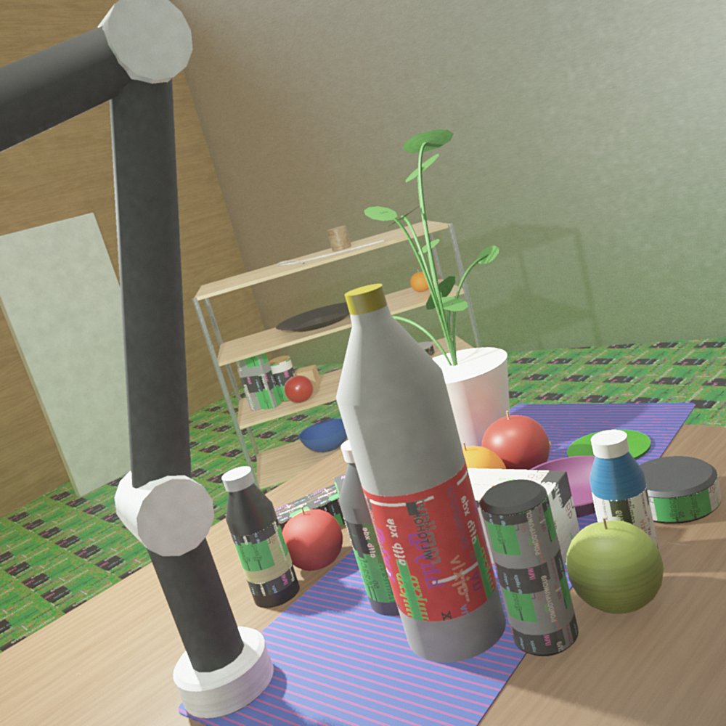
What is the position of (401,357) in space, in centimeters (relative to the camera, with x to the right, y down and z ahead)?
(2.9, -0.4, 56.7)

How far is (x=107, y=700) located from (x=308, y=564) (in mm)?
228

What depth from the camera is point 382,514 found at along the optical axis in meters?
0.59

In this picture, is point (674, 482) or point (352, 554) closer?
point (674, 482)

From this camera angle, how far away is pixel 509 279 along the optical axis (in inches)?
152.67

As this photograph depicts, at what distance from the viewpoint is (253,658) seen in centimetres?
63.6

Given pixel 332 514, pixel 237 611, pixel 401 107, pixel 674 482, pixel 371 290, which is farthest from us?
pixel 401 107

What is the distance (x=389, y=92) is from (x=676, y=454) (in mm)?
3401

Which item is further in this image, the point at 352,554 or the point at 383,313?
the point at 352,554

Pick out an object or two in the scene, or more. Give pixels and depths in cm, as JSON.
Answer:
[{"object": "can", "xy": [681, 488], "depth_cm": 71.3}]

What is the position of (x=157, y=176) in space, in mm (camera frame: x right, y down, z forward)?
(-157, -143, 573)

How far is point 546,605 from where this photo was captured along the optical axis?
1.887ft

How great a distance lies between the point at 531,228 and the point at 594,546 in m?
3.27

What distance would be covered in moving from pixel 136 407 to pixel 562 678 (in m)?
0.39

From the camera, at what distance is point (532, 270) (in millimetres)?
3782

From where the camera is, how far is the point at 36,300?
3490mm

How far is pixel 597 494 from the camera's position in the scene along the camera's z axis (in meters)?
0.66

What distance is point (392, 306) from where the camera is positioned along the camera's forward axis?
2.11m
